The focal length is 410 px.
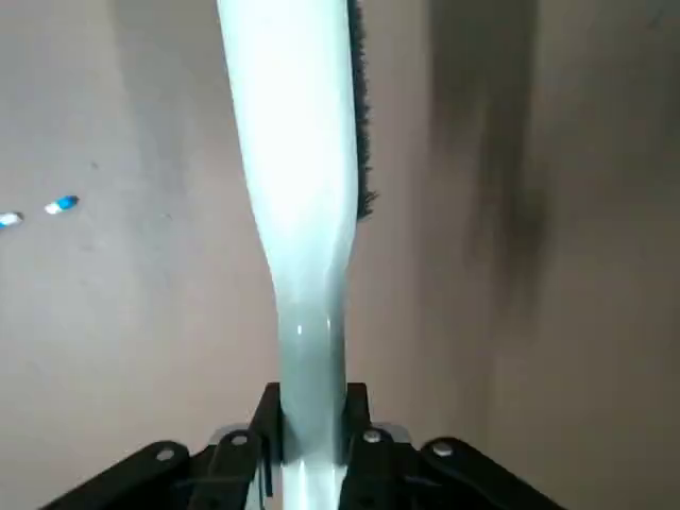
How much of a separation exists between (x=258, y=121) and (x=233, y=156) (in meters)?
0.176

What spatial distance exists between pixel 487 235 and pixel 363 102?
0.415ft

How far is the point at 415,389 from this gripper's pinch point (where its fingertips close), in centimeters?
19.9

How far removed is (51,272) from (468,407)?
34.9cm

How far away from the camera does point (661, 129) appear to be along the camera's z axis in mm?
268

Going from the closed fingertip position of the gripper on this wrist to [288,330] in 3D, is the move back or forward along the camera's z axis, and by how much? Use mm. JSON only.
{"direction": "back", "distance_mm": 25}

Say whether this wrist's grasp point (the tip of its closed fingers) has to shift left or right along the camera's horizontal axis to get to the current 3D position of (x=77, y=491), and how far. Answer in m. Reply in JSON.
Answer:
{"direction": "left", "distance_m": 0.050}

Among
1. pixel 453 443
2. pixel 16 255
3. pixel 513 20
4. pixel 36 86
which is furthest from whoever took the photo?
pixel 16 255

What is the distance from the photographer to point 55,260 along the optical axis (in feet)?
1.031

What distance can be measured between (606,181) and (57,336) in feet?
1.421

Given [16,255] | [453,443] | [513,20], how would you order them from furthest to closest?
[16,255] > [513,20] > [453,443]

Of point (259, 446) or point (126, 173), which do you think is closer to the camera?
point (259, 446)

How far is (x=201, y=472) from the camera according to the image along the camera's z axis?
0.101m

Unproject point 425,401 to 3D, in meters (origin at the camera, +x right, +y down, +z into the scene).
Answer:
(0.069, 0.119, 0.337)

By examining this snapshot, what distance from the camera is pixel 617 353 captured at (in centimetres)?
31.8

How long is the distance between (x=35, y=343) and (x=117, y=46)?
24.6cm

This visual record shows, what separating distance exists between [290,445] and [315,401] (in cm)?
2.0

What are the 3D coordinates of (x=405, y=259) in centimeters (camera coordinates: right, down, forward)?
(4.7, 0.2, 30.2)

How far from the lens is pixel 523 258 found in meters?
0.298

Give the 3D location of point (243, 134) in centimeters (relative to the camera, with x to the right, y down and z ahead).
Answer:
(-3.0, -3.7, 12.4)

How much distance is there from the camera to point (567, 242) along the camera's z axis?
29.3cm

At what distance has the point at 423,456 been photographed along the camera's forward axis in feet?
0.340

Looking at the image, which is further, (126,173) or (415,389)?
(415,389)

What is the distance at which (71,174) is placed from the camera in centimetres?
29.4

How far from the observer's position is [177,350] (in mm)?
333

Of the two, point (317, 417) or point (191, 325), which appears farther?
point (191, 325)

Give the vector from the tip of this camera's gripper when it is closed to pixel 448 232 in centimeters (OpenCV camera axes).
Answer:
(8.5, -7.2, 13.9)
